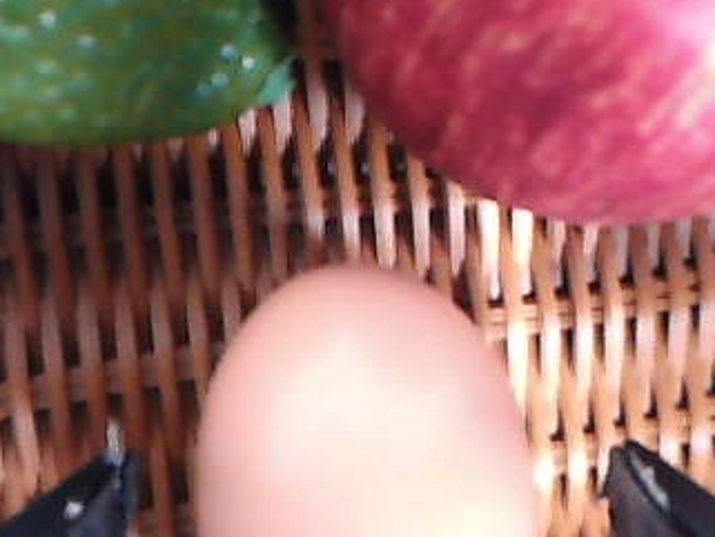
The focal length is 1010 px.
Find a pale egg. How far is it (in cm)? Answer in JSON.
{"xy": [366, 489], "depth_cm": 11.4}
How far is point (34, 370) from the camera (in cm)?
14.8
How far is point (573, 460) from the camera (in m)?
0.16
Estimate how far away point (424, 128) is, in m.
0.10
